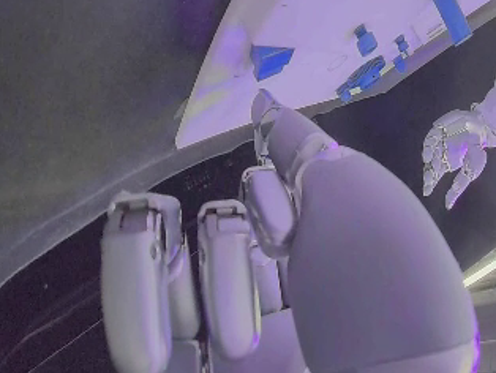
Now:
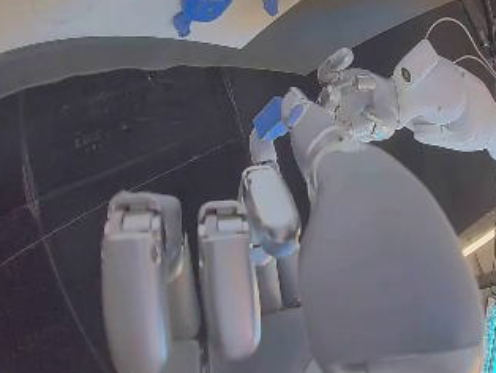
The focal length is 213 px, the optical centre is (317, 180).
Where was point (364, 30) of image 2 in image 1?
[441, 49]
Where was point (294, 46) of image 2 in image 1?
[390, 77]
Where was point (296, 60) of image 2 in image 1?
[386, 85]
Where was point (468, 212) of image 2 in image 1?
out of view
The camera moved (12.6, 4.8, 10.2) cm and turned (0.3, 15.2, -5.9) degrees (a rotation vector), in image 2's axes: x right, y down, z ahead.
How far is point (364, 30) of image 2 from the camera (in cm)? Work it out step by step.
Match in image 1: (441, 49)
Lens distortion: too large to triangulate
Estimated depth ≈ 53.3 cm
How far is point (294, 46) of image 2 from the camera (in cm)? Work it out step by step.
Match in image 1: (390, 77)
Lens distortion: too large to triangulate
Estimated depth ≈ 46.5 cm
